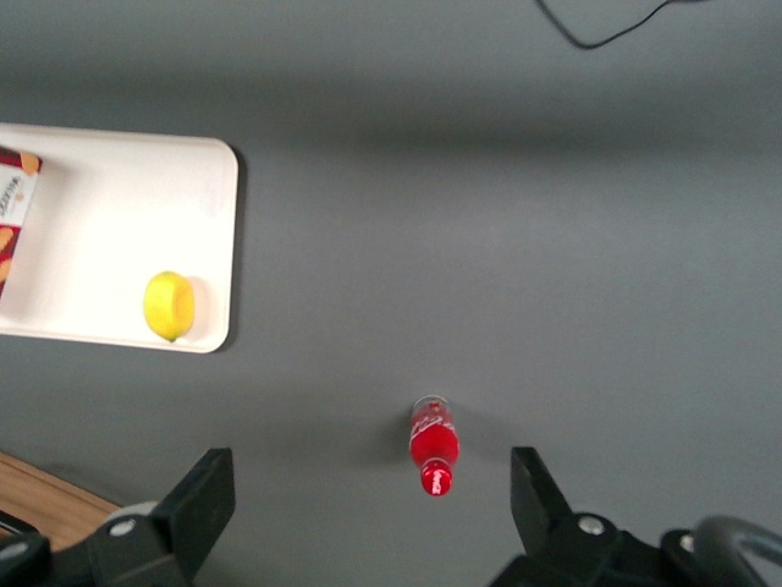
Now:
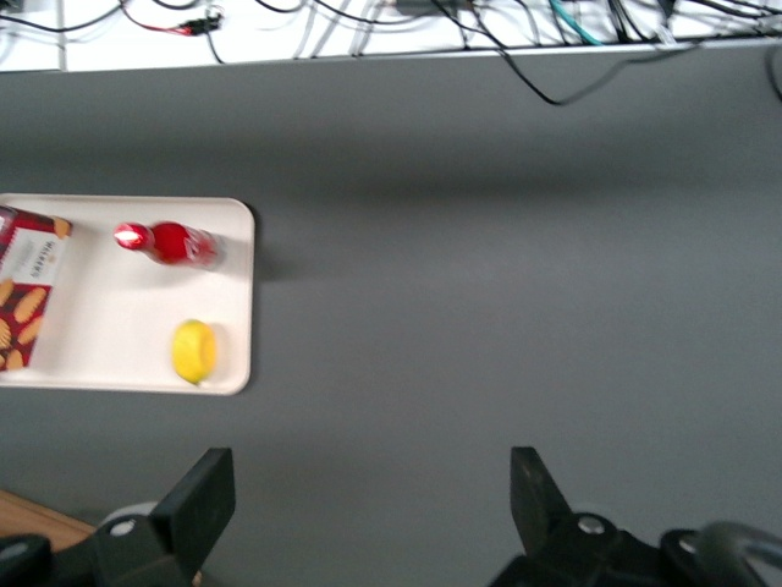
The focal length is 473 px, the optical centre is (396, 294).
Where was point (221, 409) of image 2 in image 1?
[197, 367]
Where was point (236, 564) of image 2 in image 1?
hidden
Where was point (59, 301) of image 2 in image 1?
[28, 244]
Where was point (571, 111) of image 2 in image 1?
[600, 56]
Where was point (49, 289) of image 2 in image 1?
[18, 230]
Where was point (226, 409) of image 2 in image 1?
[203, 367]
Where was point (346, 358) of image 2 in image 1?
[333, 321]
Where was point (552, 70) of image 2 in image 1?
[584, 5]
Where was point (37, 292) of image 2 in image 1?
[4, 233]
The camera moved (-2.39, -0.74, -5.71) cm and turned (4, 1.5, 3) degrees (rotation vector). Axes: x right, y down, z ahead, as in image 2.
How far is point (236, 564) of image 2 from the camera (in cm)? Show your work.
Match in image 1: hidden, so can't triangulate
Estimated depth ≈ 64.3 cm
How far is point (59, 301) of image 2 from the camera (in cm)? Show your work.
Match in image 1: (28, 244)
Lens distortion: small
Corrected for the turn = (28, 244) rotated by (-4, -1.5, -3) degrees = (8, 296)
Disparity in x = 8 − 59 = -51 px
Pixels from centre = 8 − 396 = -388 px
Depth = (focal length × move right − pixels from centre × move ahead) / disparity = (473 × (-2.39) − (-388) × (-5.71)) / (-51) = (-1130.47 − 2215.48) / (-51) = -3345.95 / (-51) = 65.6 cm
